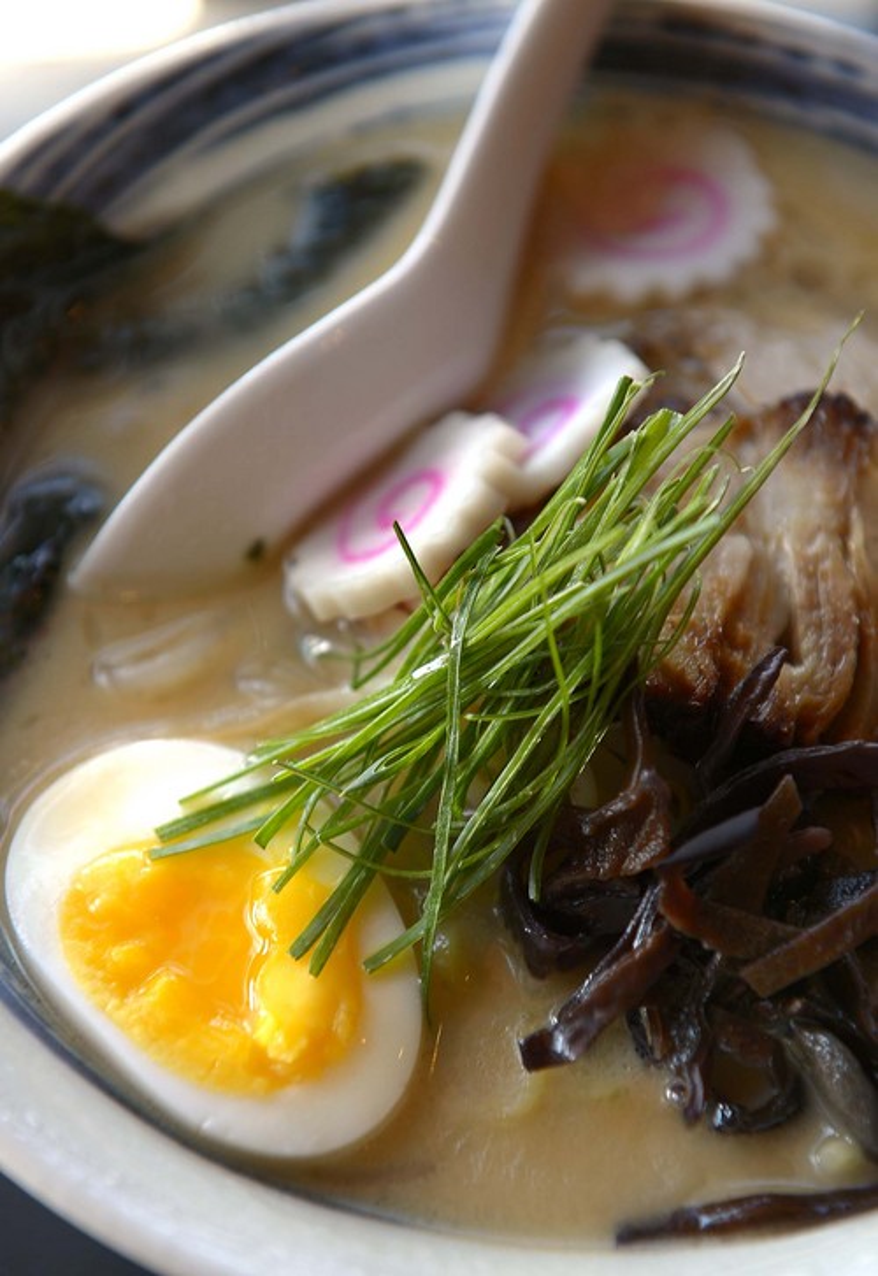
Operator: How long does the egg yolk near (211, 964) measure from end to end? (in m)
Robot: At its longest, the egg yolk near (211, 964) measures roughly 0.033 m.
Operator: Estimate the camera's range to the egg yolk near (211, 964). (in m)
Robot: The z-distance from the camera to the egg yolk near (211, 964) is 0.197 m.
